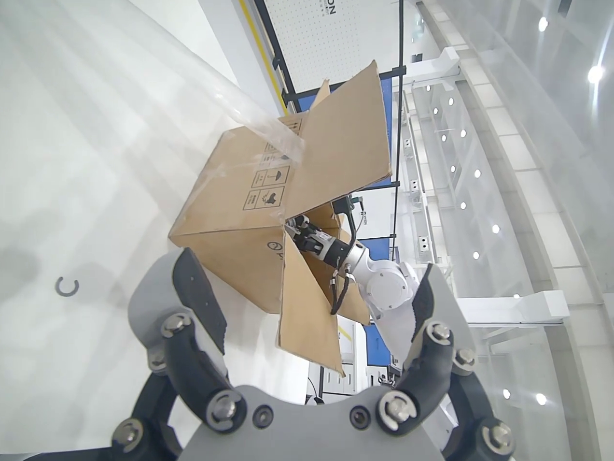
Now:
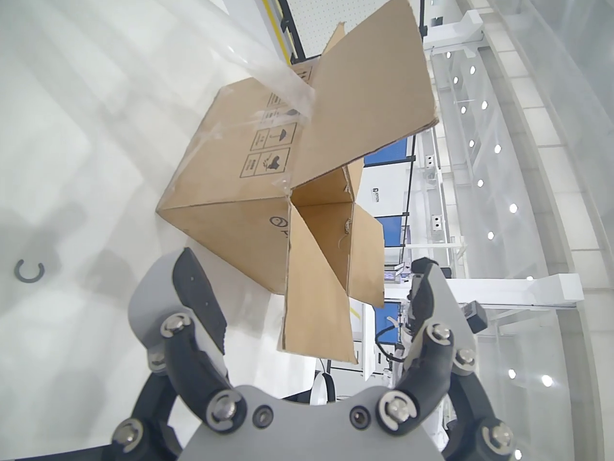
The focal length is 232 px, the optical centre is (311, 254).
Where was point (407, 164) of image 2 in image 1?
[392, 189]
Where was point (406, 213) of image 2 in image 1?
[394, 235]
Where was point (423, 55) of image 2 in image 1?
[385, 120]
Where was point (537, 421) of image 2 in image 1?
[535, 440]
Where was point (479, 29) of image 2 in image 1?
[456, 64]
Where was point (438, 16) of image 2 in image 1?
[417, 53]
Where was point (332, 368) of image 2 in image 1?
[324, 393]
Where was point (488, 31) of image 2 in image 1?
[464, 66]
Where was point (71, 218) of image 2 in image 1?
[101, 243]
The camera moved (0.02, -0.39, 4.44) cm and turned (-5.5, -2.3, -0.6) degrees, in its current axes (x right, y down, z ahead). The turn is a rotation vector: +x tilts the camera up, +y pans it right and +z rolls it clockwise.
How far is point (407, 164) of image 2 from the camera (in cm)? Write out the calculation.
Same point in image 1: (392, 189)
Lens distortion: small
Corrected for the turn = (392, 189) rotated by (5.5, 2.3, 0.6) degrees = (406, 164)
Shift in x = 406 - 407 = -1 px, too small to triangulate
Estimated depth ≈ 308.2 cm
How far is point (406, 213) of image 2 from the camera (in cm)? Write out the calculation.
Same point in image 1: (394, 235)
Lens distortion: small
Corrected for the turn = (394, 235) rotated by (5.5, 2.3, 0.6) degrees = (406, 213)
Shift in x = 406 - 406 = 0 px, too small to triangulate
Estimated depth ≈ 400.0 cm
